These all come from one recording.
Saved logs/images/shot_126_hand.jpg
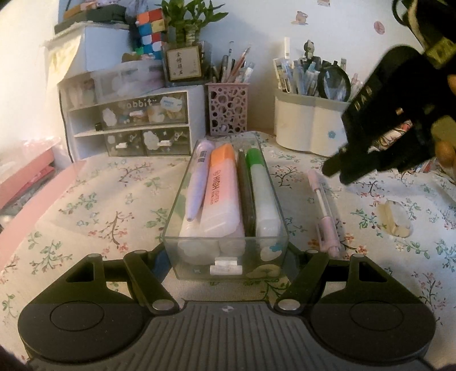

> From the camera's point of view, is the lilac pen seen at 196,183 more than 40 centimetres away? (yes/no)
No
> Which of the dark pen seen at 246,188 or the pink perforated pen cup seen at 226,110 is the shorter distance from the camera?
dark pen
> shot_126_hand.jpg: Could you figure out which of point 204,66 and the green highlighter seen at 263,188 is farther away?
point 204,66
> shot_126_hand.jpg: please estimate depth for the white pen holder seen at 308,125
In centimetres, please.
28.1
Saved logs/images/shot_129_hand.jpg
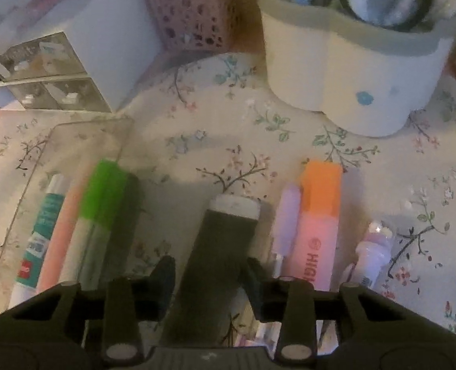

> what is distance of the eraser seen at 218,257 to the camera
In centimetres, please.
16.8
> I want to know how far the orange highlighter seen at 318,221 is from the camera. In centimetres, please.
16.0
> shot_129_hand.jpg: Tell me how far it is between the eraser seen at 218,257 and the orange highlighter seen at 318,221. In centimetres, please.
6.0
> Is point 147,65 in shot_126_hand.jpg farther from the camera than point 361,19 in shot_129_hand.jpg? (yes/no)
Yes
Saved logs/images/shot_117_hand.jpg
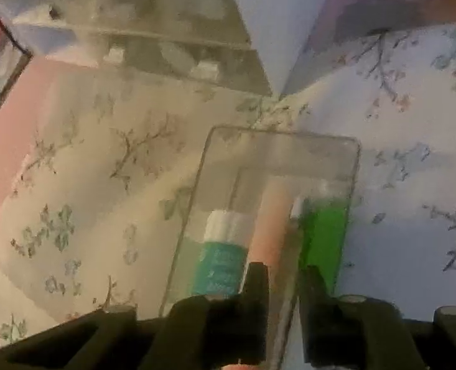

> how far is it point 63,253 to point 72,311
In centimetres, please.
3.7
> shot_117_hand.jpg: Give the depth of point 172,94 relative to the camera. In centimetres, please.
29.0
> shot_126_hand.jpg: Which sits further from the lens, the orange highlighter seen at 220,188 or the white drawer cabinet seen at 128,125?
white drawer cabinet
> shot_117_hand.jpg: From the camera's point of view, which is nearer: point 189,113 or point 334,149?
point 334,149
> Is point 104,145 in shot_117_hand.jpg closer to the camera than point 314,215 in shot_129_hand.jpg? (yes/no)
No
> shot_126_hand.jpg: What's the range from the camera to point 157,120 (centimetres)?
27.1
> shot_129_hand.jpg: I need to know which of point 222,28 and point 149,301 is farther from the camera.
point 222,28
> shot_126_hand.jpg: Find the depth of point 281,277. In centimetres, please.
13.5
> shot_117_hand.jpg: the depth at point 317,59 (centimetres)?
26.3
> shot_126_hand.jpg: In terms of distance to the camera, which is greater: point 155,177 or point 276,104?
point 276,104
